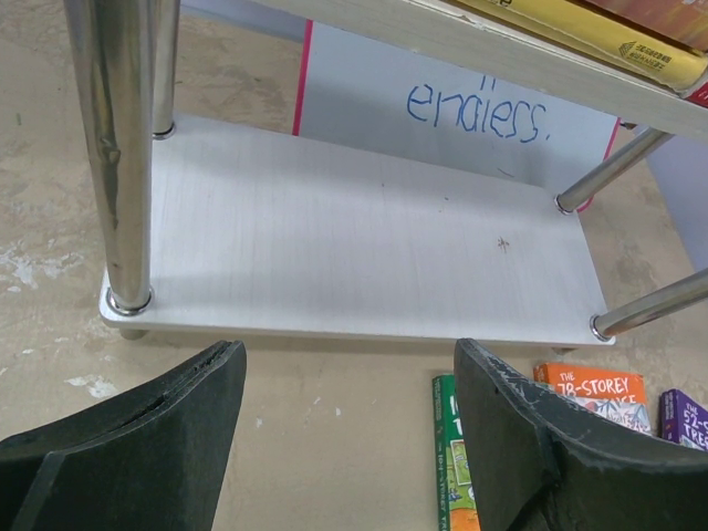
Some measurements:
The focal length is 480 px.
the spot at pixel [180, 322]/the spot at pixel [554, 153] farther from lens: the spot at pixel [554, 153]
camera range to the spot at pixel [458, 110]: 53 cm
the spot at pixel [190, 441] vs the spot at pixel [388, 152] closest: the spot at pixel [190, 441]
